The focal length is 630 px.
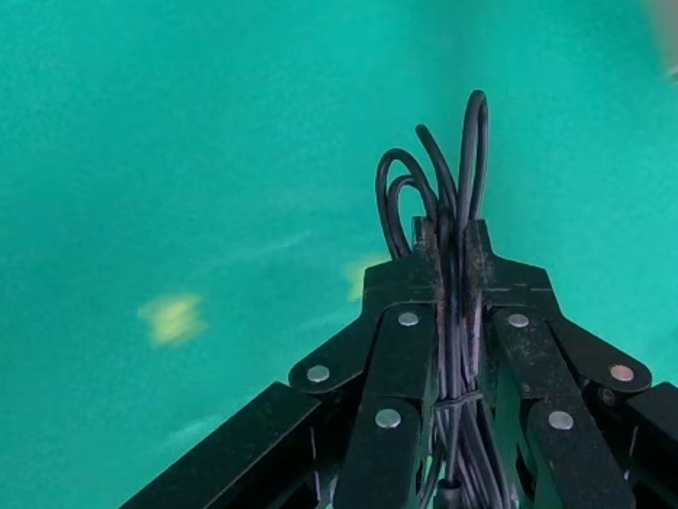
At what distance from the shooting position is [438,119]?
0.743ft

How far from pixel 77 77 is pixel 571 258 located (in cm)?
18.1

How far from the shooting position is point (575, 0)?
9.59 inches

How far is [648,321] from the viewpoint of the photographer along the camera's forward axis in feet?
0.752

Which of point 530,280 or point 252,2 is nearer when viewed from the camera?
point 530,280

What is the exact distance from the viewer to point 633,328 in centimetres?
22.7

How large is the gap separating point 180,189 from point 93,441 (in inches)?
3.20

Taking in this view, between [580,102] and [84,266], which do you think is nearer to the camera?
[84,266]

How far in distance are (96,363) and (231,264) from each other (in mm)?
50

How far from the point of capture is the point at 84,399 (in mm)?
201

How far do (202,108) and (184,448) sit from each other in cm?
10.9

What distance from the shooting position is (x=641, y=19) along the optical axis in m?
0.248

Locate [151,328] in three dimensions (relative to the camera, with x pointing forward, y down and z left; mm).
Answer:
(206, 23, 58)

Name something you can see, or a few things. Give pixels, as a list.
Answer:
- thin black cord (445, 202)

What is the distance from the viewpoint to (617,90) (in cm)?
24.1

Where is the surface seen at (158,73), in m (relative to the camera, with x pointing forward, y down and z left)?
(0.215, -0.060, 0.059)

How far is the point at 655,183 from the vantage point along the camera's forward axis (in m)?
0.239

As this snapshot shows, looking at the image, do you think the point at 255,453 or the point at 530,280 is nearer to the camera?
the point at 255,453
